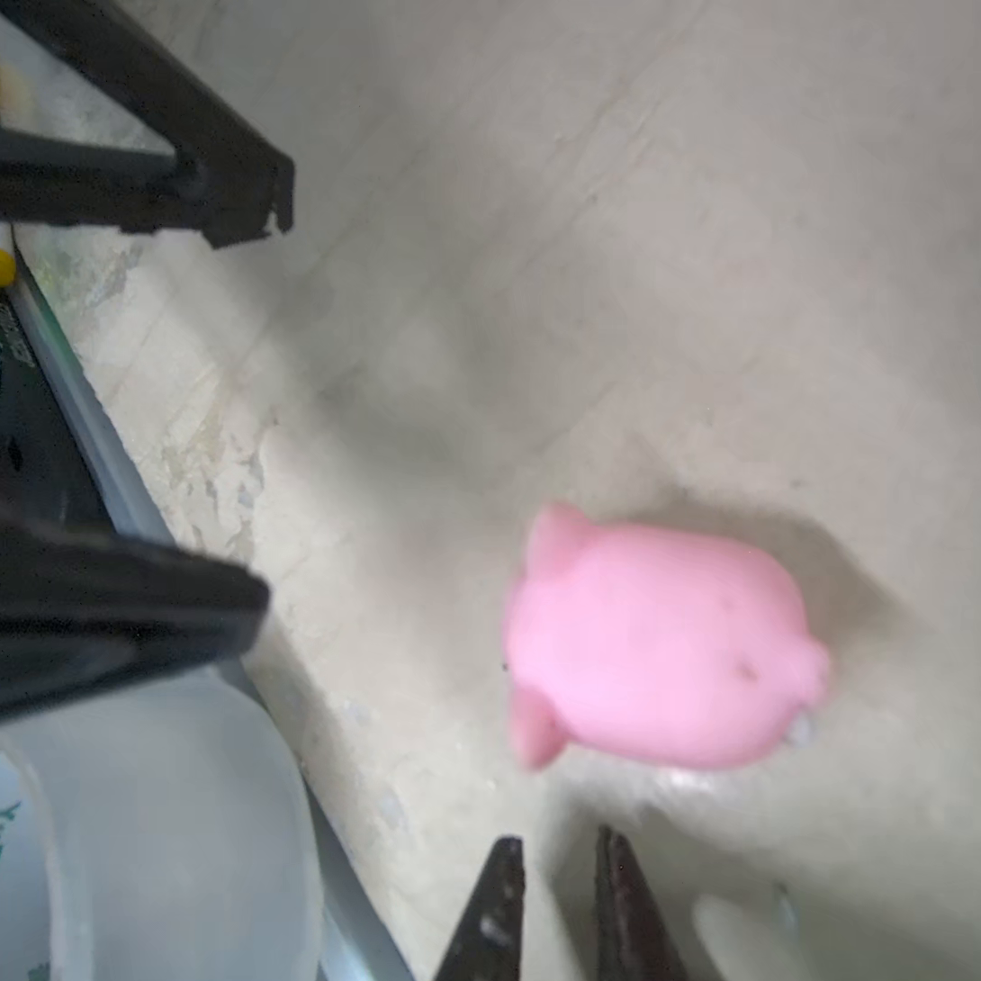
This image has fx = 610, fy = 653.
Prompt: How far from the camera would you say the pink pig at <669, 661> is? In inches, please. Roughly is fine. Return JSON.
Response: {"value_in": 3}

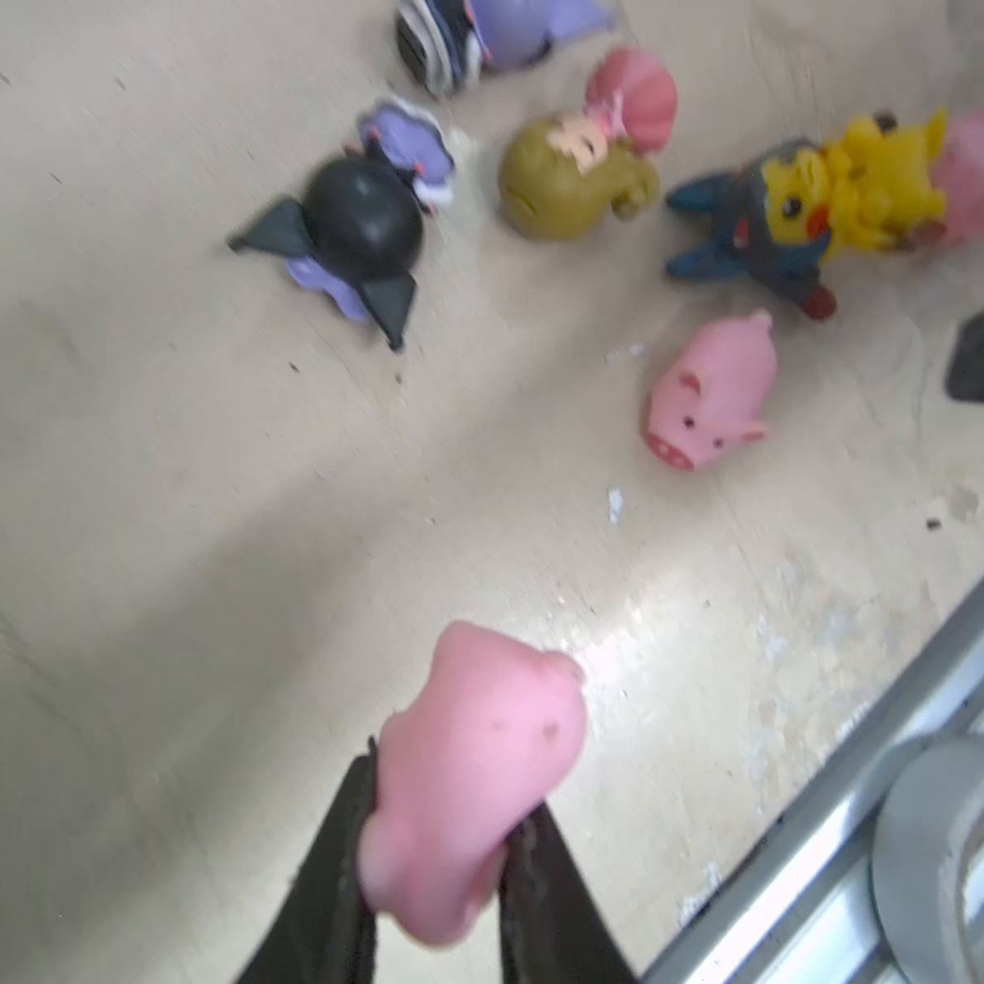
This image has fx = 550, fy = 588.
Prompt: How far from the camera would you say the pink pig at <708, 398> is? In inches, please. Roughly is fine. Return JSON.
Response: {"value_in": 7}

